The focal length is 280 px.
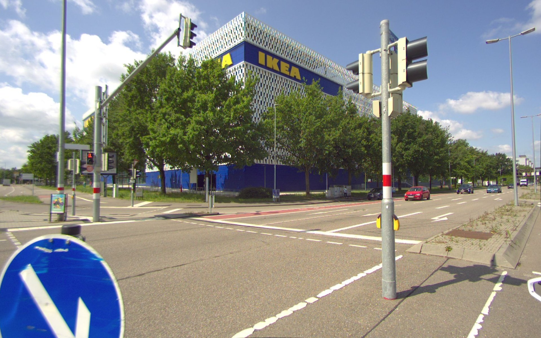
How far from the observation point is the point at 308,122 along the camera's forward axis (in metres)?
34.2

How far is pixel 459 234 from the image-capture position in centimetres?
672

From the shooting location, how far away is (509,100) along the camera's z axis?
1700 centimetres

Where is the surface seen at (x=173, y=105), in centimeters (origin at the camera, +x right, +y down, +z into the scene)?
(-1023, -646, 2856)

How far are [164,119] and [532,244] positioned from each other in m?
29.1

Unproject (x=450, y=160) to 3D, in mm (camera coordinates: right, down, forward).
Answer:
(47956, -2720, 74622)

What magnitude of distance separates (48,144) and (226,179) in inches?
2360

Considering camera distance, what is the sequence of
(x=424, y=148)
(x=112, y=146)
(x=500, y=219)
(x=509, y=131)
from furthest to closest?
(x=424, y=148) > (x=112, y=146) > (x=509, y=131) > (x=500, y=219)

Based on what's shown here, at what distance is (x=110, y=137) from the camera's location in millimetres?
41703

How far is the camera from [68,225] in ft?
35.2

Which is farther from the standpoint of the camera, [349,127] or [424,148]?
[424,148]

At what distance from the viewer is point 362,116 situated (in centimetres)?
3997

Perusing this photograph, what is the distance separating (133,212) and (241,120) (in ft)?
63.9

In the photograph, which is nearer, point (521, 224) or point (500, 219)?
point (521, 224)

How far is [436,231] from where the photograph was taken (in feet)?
27.3

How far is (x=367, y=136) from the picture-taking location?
128ft

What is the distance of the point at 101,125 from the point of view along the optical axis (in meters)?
13.2

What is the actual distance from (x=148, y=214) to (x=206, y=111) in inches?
510

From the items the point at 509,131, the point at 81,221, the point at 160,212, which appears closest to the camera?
the point at 81,221

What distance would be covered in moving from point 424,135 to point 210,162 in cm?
4089

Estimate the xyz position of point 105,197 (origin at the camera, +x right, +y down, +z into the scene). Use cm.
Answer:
(-1642, 253, 2728)

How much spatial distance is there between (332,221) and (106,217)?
10.6 m
